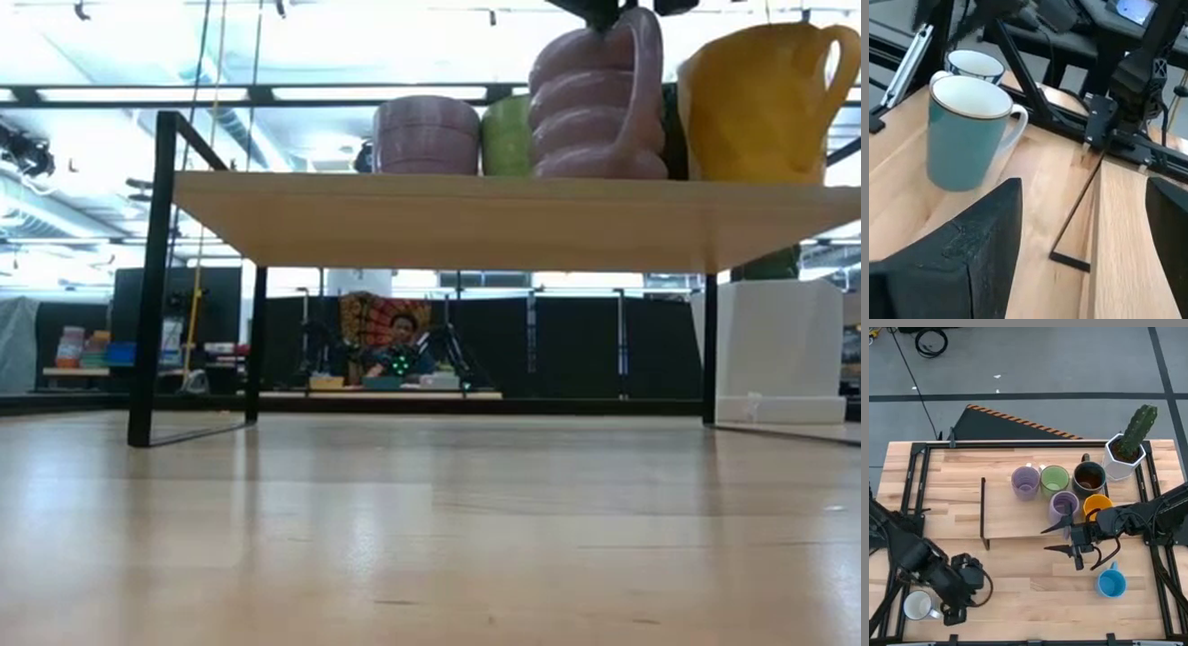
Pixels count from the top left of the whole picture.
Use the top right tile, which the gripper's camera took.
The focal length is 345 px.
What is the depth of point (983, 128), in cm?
37.5
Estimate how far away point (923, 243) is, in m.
0.07
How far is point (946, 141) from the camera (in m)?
0.38
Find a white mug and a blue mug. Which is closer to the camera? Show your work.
White mug: pixel (975, 65), depth ≈ 49.2 cm
Blue mug: pixel (969, 135), depth ≈ 37.6 cm
Depths: 37.6 < 49.2
Answer: blue mug
